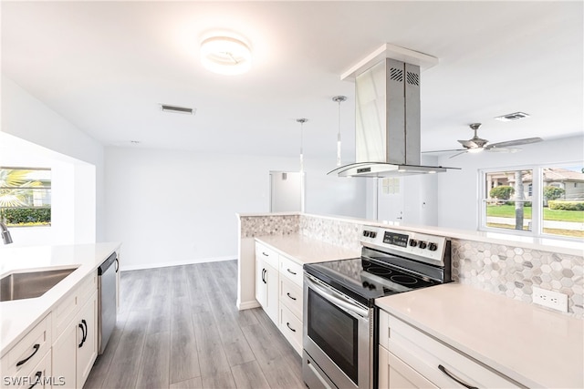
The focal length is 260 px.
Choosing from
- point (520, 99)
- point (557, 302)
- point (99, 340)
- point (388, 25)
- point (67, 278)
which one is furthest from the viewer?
point (520, 99)

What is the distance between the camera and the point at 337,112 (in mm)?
2986

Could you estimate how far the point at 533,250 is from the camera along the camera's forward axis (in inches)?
51.4

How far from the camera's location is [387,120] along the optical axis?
1788mm

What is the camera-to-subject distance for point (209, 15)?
53.3 inches

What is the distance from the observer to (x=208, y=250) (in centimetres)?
565

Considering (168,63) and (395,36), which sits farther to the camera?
(168,63)

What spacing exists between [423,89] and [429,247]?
1.48 metres

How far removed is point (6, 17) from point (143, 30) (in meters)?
0.65

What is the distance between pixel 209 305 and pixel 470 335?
3.09 metres

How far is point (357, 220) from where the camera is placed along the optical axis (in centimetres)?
250

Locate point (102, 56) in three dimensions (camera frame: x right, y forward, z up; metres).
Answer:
(-1.25, 1.75, 0.91)

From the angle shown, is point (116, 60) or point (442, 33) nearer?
point (442, 33)

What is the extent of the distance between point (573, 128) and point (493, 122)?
4.68 feet

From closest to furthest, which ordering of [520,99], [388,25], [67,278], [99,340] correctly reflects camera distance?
1. [388,25]
2. [67,278]
3. [99,340]
4. [520,99]

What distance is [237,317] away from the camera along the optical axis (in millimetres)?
3074

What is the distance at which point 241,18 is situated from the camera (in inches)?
54.6

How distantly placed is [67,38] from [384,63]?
6.41 feet

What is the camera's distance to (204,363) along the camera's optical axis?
2.24 metres

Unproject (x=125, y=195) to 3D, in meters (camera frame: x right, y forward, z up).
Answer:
(-3.17, 5.05, -0.02)

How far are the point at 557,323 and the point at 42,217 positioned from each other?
21.7 feet

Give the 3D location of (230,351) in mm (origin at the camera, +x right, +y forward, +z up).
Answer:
(-564, 2424, -1436)

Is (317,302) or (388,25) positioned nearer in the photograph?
(388,25)
